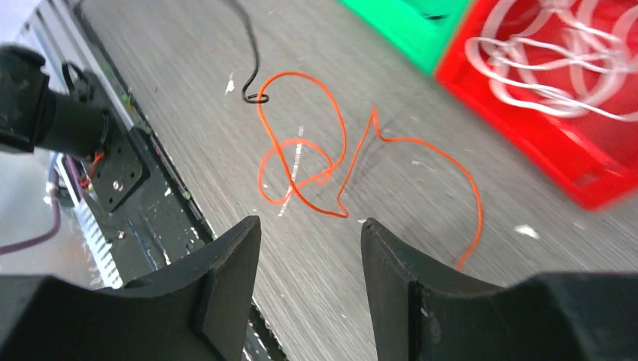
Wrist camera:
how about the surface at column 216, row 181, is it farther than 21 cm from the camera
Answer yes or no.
yes
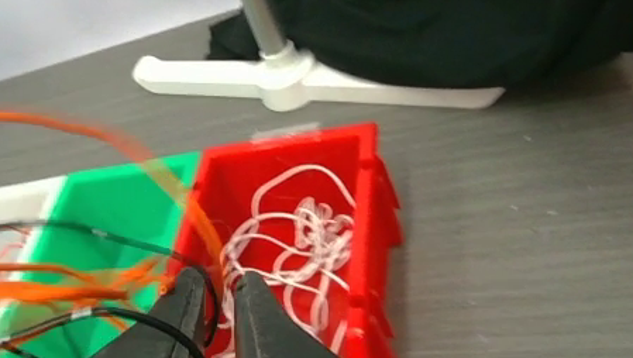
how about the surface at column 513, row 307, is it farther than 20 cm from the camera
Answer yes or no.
yes
